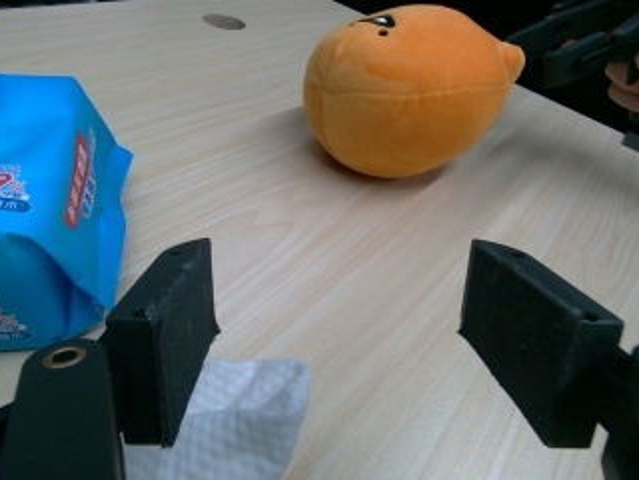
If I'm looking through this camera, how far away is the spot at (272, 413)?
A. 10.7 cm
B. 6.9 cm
A
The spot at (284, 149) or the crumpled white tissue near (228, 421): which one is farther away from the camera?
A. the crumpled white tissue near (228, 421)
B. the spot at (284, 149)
B
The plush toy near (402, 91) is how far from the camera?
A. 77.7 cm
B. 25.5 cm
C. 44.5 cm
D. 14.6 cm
B
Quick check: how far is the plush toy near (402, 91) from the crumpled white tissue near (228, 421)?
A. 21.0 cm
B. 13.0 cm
A
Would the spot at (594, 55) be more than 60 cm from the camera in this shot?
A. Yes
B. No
B
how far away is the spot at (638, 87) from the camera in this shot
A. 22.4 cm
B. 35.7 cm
B
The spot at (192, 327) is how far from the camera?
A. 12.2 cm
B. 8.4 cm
B
